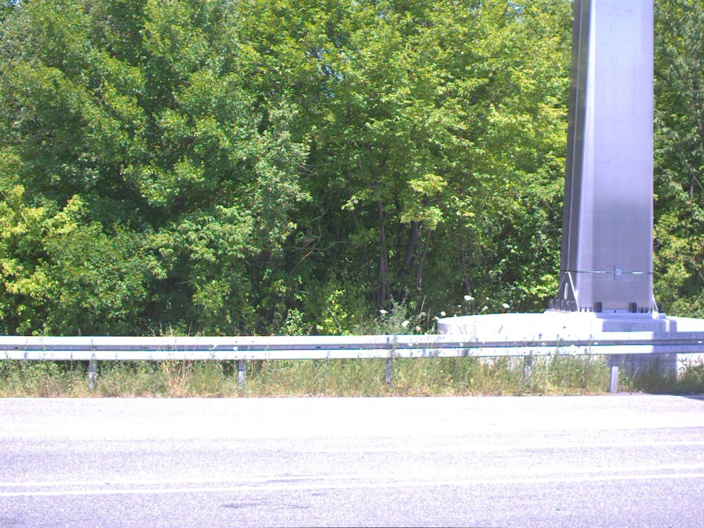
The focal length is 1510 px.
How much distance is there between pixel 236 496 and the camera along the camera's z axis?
391 inches

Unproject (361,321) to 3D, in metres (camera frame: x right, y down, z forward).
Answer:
(0.15, 0.91, 23.98)

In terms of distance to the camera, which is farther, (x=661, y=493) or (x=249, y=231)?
(x=249, y=231)

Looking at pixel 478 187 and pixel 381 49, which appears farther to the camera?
pixel 478 187

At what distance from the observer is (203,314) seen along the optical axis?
23.3 m

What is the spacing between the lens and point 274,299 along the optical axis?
24.3 meters

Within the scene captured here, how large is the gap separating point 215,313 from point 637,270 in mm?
6584

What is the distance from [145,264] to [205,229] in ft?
3.26

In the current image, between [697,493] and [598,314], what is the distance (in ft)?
42.5

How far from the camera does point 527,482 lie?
10.8 meters

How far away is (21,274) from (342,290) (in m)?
4.94

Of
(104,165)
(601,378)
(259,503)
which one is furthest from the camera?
(104,165)

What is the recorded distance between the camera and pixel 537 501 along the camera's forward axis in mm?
9901

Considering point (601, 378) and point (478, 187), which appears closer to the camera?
point (601, 378)

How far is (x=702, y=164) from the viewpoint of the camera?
93.4 feet

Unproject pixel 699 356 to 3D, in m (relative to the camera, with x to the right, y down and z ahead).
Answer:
(5.35, 1.41, 23.18)

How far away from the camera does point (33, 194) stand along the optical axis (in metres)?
21.7

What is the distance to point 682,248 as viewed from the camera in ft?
94.5

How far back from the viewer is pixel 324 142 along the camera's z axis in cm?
2272

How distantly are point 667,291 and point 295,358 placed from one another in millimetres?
6647

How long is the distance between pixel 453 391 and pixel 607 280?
425 centimetres

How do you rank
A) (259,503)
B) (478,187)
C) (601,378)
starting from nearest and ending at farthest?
1. (259,503)
2. (601,378)
3. (478,187)

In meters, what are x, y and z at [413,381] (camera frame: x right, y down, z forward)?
(0.84, 1.59, 20.55)
